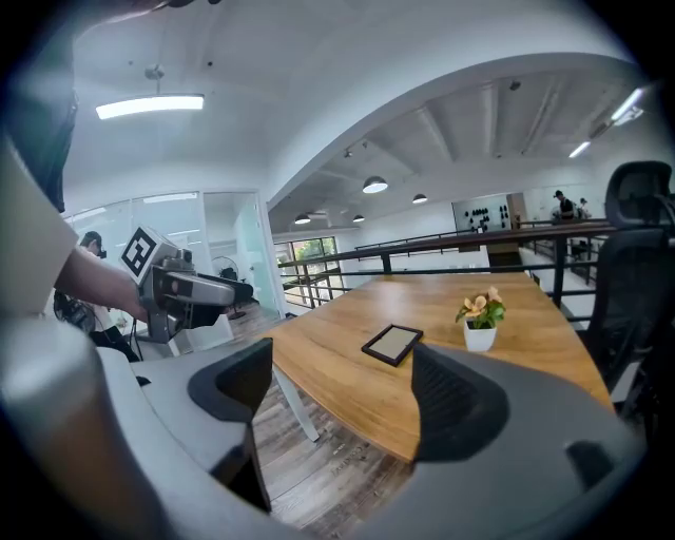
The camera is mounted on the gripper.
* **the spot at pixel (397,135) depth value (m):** 3.0
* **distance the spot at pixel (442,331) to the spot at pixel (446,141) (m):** 5.2
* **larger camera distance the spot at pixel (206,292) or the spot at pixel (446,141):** spot at pixel (446,141)
